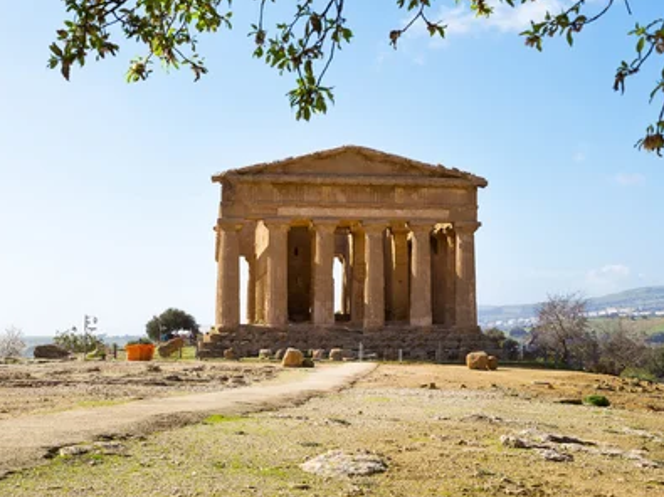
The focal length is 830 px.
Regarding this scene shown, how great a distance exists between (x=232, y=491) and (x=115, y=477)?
114cm

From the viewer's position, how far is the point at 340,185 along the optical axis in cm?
4390

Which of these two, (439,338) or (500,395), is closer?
(500,395)

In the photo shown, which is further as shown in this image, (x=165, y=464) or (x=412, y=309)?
(x=412, y=309)

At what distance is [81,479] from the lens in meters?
7.07

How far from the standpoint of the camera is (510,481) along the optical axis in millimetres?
7672

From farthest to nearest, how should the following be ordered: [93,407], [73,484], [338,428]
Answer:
[93,407] > [338,428] > [73,484]

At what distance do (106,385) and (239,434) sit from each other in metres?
11.3

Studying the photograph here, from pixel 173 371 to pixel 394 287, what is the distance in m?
24.5

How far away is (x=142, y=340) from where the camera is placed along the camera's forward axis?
64191mm

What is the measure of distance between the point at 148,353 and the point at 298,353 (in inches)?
385

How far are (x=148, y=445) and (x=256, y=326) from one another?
33.4 metres

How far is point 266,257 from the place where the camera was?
162 feet

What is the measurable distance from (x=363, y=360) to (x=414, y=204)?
36.0 feet

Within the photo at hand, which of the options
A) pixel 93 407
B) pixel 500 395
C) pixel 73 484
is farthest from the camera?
pixel 500 395

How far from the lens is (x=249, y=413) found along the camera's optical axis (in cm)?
1273

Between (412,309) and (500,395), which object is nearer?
(500,395)

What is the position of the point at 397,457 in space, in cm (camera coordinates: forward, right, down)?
(873, 69, 221)

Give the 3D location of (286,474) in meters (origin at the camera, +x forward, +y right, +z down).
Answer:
(7.56, -0.41, 2.06)

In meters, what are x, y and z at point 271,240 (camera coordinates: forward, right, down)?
(44.08, -3.20, -0.40)

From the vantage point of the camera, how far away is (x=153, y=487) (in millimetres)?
6778

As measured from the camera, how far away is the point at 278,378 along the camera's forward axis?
23.1 meters

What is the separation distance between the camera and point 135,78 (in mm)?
8171
